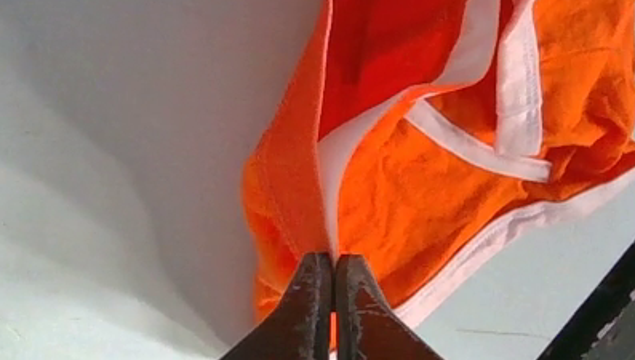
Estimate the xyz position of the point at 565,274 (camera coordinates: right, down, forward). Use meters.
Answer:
(0.128, 0.048, 0.349)

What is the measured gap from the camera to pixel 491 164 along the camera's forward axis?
26.7 centimetres

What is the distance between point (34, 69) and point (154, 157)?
0.04 metres

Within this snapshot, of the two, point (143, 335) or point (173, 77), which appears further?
point (143, 335)

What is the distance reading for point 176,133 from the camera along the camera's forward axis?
217mm

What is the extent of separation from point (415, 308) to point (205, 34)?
0.496 feet

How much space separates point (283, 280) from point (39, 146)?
9.0cm

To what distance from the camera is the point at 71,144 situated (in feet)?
0.67

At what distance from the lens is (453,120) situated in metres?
0.25

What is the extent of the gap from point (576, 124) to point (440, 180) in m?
0.06

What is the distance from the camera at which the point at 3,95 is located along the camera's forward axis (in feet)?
0.62

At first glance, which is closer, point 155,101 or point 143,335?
point 155,101

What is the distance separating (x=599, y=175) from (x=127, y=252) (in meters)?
0.20

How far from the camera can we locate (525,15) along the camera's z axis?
0.712 ft

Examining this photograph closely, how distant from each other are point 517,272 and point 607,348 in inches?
4.40

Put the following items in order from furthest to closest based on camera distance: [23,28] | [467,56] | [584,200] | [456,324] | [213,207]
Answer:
1. [456,324]
2. [584,200]
3. [213,207]
4. [467,56]
5. [23,28]

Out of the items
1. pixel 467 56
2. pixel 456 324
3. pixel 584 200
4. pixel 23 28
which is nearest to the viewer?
pixel 23 28

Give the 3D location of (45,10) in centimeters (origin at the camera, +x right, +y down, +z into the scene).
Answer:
(-7.2, -4.5, 18.5)

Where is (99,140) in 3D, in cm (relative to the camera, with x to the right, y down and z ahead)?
(-6.4, -1.2, 20.7)

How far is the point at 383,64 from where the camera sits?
0.21m

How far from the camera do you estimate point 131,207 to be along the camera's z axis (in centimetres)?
22.1

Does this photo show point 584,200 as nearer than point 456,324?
Yes

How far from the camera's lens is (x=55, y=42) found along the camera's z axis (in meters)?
0.19
